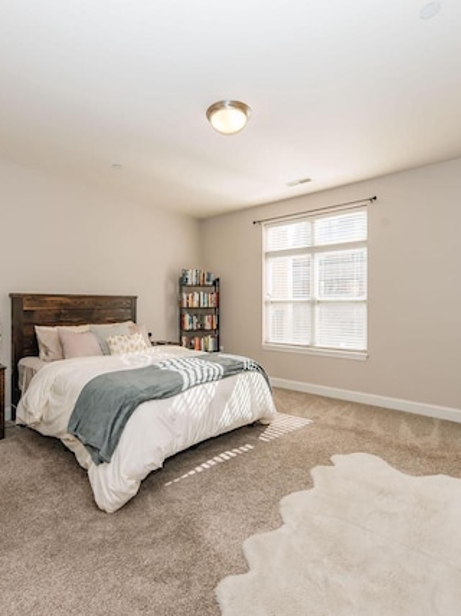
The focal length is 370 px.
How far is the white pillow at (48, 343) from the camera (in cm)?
356.8
